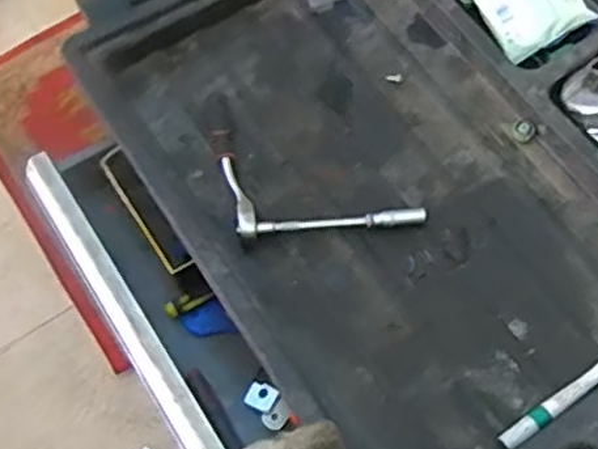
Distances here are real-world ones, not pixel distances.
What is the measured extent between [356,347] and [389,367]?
0.098ft

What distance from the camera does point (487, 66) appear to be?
71.7 cm

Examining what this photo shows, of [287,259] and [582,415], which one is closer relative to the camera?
[582,415]

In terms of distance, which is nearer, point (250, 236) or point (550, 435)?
point (550, 435)

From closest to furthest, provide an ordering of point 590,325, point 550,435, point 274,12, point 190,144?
1. point 550,435
2. point 590,325
3. point 190,144
4. point 274,12

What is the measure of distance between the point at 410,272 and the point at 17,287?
3.944 feet

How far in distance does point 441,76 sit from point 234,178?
0.23m

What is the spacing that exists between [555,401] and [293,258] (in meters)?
0.23

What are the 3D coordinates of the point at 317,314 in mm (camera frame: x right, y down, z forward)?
(16, 73, 612)

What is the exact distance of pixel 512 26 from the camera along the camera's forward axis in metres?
0.70

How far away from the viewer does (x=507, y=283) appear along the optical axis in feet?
2.04

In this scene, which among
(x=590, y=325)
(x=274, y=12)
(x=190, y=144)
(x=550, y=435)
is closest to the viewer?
(x=550, y=435)

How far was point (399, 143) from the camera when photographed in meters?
0.69

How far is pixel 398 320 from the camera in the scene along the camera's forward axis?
613mm

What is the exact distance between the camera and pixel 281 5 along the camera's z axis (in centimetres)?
76.8

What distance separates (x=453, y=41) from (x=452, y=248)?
0.22 metres

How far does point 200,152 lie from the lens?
693mm

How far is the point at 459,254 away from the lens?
637mm

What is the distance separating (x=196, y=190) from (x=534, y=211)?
295mm

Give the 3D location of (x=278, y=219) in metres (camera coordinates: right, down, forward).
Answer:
(-0.017, -0.004, 0.646)

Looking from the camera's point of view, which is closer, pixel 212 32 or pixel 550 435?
pixel 550 435

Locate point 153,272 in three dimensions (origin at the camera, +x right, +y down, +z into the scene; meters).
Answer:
(-0.134, 0.045, 0.720)

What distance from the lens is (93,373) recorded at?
5.013 feet
